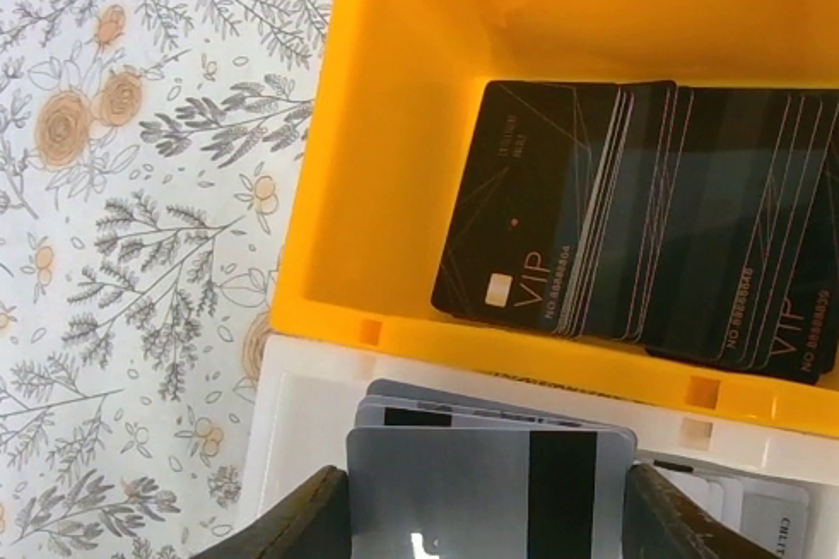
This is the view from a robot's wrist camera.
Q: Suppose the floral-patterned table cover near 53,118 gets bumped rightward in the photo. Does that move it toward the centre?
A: Yes.
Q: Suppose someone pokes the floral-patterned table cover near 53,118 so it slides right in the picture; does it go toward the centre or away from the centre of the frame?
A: Toward the centre.
